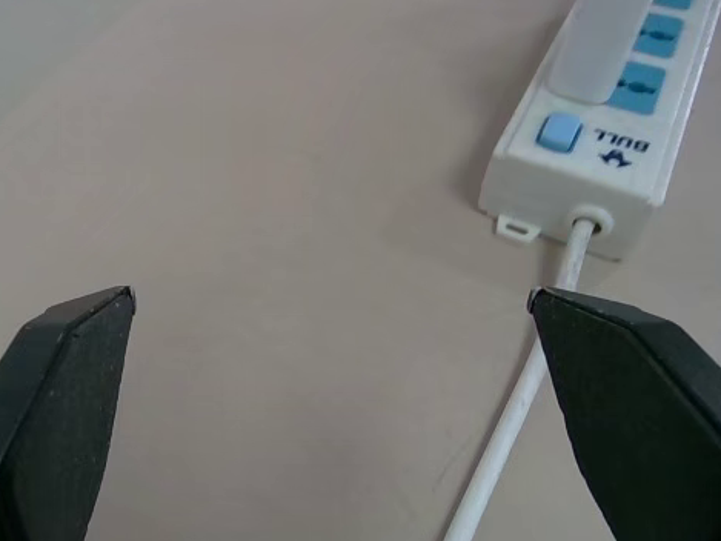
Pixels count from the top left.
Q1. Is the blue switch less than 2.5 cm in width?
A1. Yes.

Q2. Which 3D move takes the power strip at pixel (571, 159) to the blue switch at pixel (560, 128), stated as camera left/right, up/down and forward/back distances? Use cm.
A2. left by 0.2, then up by 1.2, then forward by 0.4

